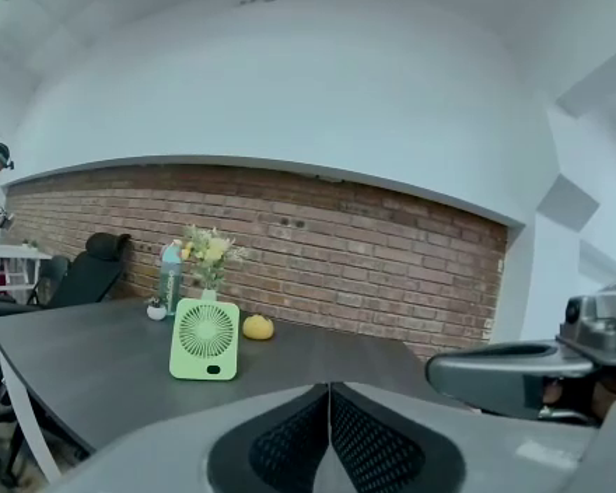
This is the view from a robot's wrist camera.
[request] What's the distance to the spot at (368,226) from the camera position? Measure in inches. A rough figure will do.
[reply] About 37 in.
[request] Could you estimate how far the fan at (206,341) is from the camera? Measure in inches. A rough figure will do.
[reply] About 16 in.
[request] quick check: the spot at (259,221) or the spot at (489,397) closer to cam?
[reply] The spot at (489,397).
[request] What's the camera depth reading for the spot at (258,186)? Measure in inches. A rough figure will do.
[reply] About 40 in.
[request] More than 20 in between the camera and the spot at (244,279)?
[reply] Yes.
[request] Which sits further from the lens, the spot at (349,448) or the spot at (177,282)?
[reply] The spot at (177,282).
